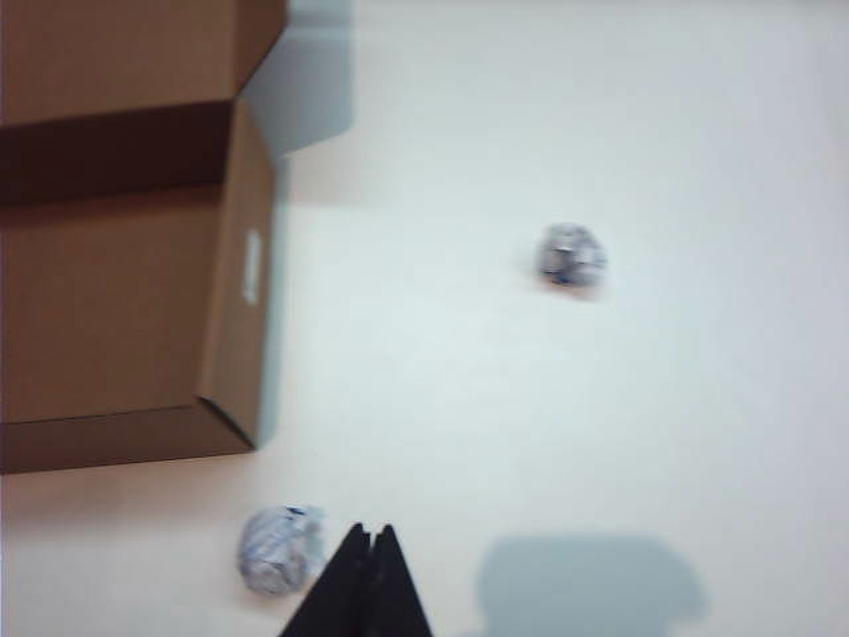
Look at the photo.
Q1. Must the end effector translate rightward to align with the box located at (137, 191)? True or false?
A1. False.

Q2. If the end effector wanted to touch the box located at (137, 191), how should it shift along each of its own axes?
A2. Left 18.6cm, down 5.3cm, forward 30.6cm.

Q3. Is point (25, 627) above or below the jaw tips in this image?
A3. Below.

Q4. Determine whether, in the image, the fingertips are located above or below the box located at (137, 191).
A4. Below.

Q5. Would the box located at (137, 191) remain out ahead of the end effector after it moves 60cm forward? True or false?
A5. False.

